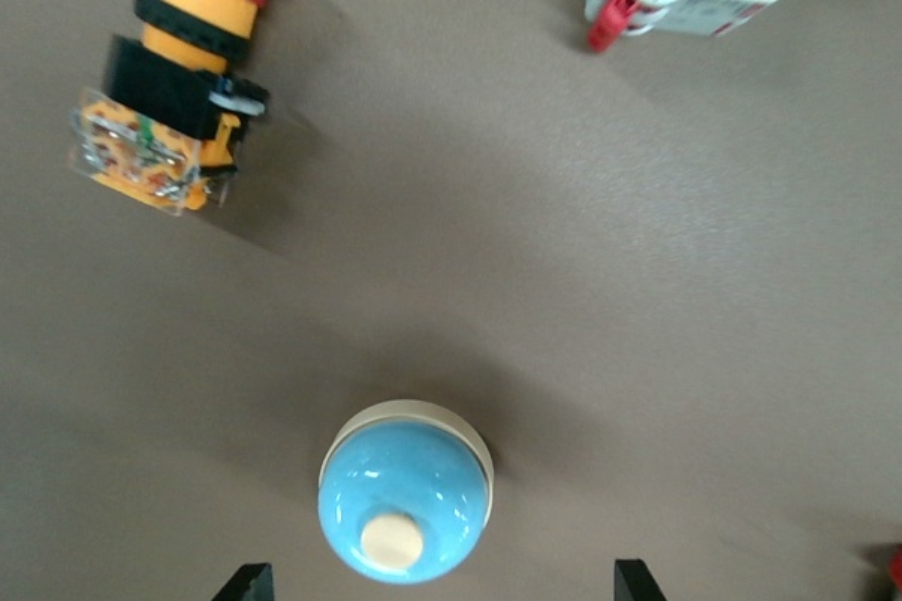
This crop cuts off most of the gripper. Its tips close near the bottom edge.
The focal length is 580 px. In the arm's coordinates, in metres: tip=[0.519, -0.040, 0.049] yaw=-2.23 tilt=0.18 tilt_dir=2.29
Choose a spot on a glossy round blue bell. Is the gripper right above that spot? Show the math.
Glossy round blue bell: pixel (407, 467)
Going straight down, the gripper lands at: (449, 530)
Gap right in the image ~ -0.013 m
Gap up in the image ~ 0.019 m
Image right, in the arm's axes = (cos(yaw), sin(yaw)) = (cos(-2.23), sin(-2.23)) = (-0.612, -0.790)
Image up, in the arm's axes = (-sin(yaw), cos(yaw)) = (0.790, -0.612)
Move = gap right * image right + gap up * image up = -0.013 * (-0.612, -0.790) + 0.019 * (0.790, -0.612) = (0.023, -0.001) m
Goal = tip + move = (0.519, -0.040) + (0.023, -0.001) = (0.542, -0.041) m
Distance to move = sqrt(0.023**2 + (-0.001)**2) = 0.023 m
Lined up (within 0.02 m)? 0.023 >= 0.02, so no
